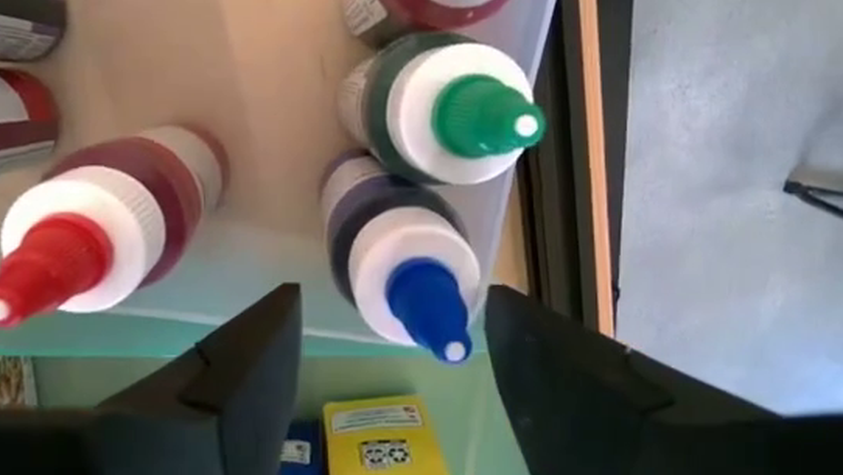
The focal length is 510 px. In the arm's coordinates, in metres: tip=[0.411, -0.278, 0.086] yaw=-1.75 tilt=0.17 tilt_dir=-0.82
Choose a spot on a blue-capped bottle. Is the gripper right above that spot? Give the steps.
Blue-capped bottle: pixel (398, 262)
Where the gripper would land: (399, 306)
Error right in the image ≈ -0.002 m
Error up in the image ≈ 0.011 m
Image right, in the arm's axes = (cos(yaw), sin(yaw)) = (cos(-1.75), sin(-1.75)) = (-0.178, -0.984)
Image up, in the arm's axes = (-sin(yaw), cos(yaw)) = (0.984, -0.178)
Move = error right × image right + error up × image up = -0.002 × (-0.178, -0.984) + 0.011 × (0.984, -0.178) = (0.011, 0.000) m
Target = tip + move = (0.411, -0.278) + (0.011, 0.000) = (0.422, -0.278) m
Length of the move = √(0.011² + 0.000²) = 0.011 m
Lined up (within 0.02 m)? 0.011 < 0.02, so yes
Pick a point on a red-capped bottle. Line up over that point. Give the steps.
Red-capped bottle: pixel (89, 248)
Where the gripper would land: (399, 306)
Error right in the image ≈ -0.059 m
Error up in the image ≈ 0.017 m
Image right, in the arm's axes = (cos(yaw), sin(yaw)) = (cos(-1.75), sin(-1.75)) = (-0.178, -0.984)
Image up, in the arm's axes = (-sin(yaw), cos(yaw)) = (0.984, -0.178)
Move = error right × image right + error up × image up = -0.059 × (-0.178, -0.984) + 0.017 × (0.984, -0.178) = (0.027, 0.055) m
Target = tip + move = (0.411, -0.278) + (0.027, 0.055) = (0.438, -0.223) m
Length of the move = √(0.027² + 0.055²) = 0.061 m
Lined up to begin with (within 0.02 m)? 0.061 ≥ 0.02, so no
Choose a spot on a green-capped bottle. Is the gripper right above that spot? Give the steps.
Green-capped bottle: pixel (454, 108)
Where the gripper would land: (399, 306)
Error right in the image ≈ 0.007 m
Error up in the image ≈ 0.042 m
Image right, in the arm's axes = (cos(yaw), sin(yaw)) = (cos(-1.75), sin(-1.75)) = (-0.178, -0.984)
Image up, in the arm's axes = (-sin(yaw), cos(yaw)) = (0.984, -0.178)
Move = error right × image right + error up × image up = 0.007 × (-0.178, -0.984) + 0.042 × (0.984, -0.178) = (0.040, -0.014) m
Target = tip + move = (0.411, -0.278) + (0.040, -0.014) = (0.451, -0.292) m
Length of the move = √(0.040² + (-0.014)²) = 0.042 m
Lined up (within 0.02 m)? 0.042 ≥ 0.02, so no
